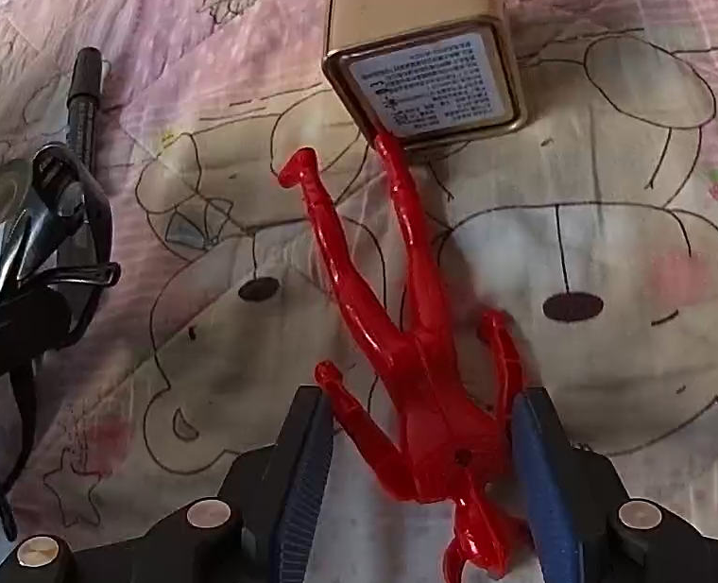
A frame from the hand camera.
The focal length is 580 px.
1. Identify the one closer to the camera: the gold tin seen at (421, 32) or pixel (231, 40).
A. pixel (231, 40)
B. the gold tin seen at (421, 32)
B.
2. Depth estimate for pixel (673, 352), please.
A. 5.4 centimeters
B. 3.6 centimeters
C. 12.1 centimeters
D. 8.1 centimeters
C.
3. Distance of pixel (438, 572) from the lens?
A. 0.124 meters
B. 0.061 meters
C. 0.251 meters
A.
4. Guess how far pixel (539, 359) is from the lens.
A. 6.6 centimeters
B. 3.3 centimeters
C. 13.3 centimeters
C.
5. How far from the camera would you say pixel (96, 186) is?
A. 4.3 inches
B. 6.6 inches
B.
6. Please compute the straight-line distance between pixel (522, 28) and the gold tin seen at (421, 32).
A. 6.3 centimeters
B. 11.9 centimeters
A.
